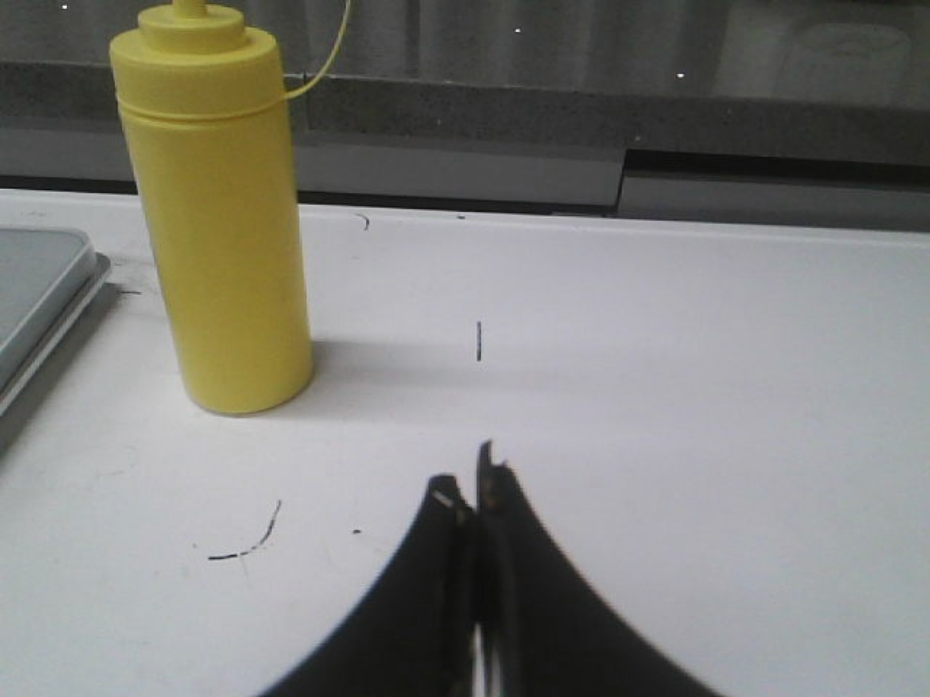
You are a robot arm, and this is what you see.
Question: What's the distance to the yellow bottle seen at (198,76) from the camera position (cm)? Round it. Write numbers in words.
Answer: Twenty-five centimetres.

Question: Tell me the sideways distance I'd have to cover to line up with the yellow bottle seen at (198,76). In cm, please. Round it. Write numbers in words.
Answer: Left by ten centimetres.

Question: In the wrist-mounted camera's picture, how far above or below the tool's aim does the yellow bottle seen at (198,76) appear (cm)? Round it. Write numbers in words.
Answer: Up by seven centimetres.

